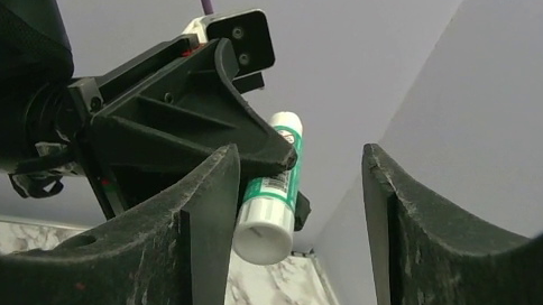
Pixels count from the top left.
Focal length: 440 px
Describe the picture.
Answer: A black robot gripper holds a white and green tube, seen between the open black fingers of another gripper, with plain grey walls behind.
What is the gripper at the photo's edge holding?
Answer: The gripper at the edge isn't holding anything; its two black fingers are open.
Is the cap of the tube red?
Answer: No, it's white.
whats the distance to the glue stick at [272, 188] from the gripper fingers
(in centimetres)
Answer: 1.6 cm
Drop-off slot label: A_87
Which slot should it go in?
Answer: Slot A_87
